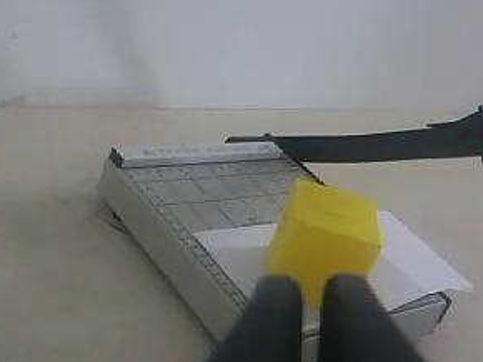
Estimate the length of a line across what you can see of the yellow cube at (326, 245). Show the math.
Real span ≈ 8.0 cm
Edges: (306, 300), (346, 192)
Apparent span = √((346 − 306)² + (300 − 192)²) = 115 px
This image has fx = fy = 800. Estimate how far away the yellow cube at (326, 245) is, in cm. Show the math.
Depth = focal length × real span / apparent span = 800 × 8.0 / 115 = 55.7 cm
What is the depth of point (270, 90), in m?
0.891
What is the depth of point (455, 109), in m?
1.133
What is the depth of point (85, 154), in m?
0.683
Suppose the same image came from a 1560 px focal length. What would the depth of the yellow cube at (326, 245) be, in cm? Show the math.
Depth = focal length × real span / apparent span = 1560 × 8.0 / 115 = 108.5 cm
